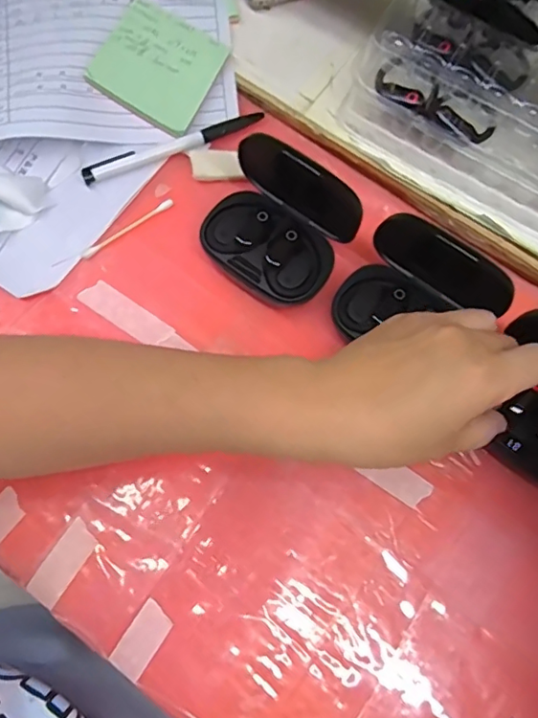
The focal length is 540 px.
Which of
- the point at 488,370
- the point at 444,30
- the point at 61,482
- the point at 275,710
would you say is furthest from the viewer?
the point at 444,30

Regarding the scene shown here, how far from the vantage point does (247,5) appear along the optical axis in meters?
0.408

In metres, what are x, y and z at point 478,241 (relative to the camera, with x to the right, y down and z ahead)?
(0.147, -0.083, 0.378)

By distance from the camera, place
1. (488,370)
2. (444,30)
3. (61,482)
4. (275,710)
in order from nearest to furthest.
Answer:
(488,370)
(275,710)
(61,482)
(444,30)

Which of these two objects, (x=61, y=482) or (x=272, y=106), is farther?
(x=272, y=106)

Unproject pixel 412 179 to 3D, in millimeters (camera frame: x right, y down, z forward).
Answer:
(100, -125, 374)

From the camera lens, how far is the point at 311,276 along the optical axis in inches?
13.49

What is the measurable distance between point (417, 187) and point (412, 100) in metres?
0.055

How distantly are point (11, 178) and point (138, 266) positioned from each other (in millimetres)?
101

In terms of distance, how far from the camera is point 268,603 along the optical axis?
0.303 meters

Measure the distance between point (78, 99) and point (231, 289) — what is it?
174mm

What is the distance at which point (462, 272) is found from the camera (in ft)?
1.028

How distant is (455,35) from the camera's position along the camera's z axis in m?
0.353

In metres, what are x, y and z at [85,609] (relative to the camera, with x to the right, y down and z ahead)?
(-0.100, 0.137, 0.294)

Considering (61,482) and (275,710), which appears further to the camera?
(61,482)

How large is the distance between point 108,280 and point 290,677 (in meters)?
0.263

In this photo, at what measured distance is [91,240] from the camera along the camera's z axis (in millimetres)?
361

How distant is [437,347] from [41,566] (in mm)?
244

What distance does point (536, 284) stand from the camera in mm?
374

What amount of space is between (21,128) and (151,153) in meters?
0.088

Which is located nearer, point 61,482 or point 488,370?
point 488,370

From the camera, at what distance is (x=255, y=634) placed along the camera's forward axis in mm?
297

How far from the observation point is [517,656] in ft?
0.999
